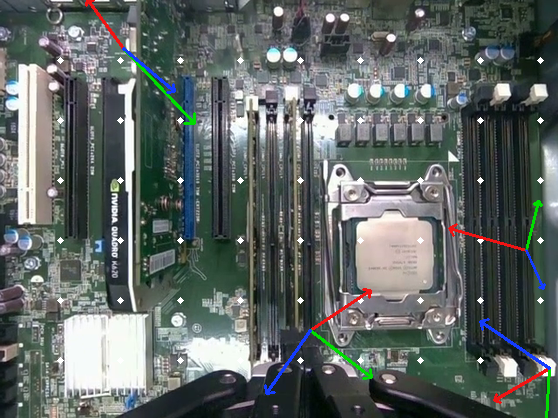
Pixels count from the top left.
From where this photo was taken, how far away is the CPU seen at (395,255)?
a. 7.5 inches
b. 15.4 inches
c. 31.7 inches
a
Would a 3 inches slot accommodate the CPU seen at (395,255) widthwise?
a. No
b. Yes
b
